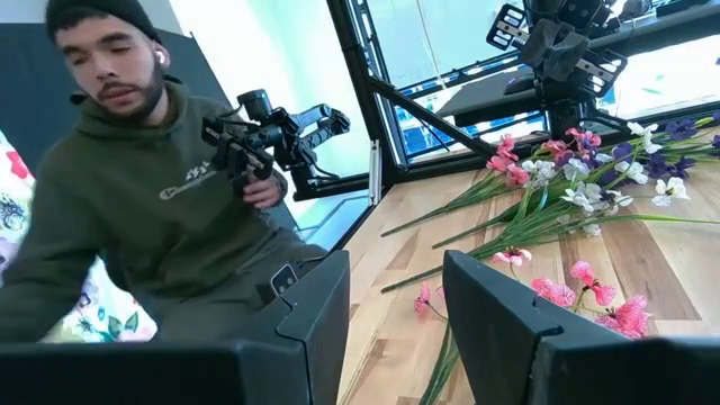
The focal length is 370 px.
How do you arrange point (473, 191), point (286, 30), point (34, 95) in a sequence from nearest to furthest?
point (473, 191), point (34, 95), point (286, 30)

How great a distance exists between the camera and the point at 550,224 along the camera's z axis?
0.45 meters

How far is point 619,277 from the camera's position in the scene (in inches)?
13.62

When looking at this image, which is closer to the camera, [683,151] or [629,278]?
[629,278]

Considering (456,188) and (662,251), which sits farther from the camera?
(456,188)

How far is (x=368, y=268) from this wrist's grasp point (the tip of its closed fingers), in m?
0.41

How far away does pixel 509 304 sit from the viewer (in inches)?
2.79

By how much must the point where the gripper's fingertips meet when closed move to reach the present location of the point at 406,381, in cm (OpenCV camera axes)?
(2.4, 13.6, 20.4)

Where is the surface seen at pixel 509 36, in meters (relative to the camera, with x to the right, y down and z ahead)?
(0.206, -0.240, 0.523)

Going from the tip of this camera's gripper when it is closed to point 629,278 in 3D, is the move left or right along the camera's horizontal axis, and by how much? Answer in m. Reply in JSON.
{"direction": "right", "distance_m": 0.237}

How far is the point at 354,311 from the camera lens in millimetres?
431

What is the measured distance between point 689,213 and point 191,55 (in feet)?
8.88

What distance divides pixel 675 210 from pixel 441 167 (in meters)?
0.43

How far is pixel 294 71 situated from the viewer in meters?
3.51

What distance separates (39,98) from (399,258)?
178.3 cm

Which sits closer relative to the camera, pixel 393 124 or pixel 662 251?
pixel 662 251

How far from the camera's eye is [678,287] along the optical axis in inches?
12.31

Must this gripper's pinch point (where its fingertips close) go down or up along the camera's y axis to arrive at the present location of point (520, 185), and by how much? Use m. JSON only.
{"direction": "up", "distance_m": 0.047}

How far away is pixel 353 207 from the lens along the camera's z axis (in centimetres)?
78.0

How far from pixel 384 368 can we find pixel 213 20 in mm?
3084

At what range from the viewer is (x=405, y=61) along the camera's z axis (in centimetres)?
308.3

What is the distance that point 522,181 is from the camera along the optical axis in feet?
1.89

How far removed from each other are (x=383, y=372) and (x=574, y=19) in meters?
0.52

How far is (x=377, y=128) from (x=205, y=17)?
2.54 metres

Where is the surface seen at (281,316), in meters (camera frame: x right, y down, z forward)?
(-0.015, 0.021, 0.067)

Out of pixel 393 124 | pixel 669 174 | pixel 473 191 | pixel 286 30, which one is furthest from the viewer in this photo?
pixel 286 30

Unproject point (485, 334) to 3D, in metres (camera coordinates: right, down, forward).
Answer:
(0.025, 0.028, 0.077)
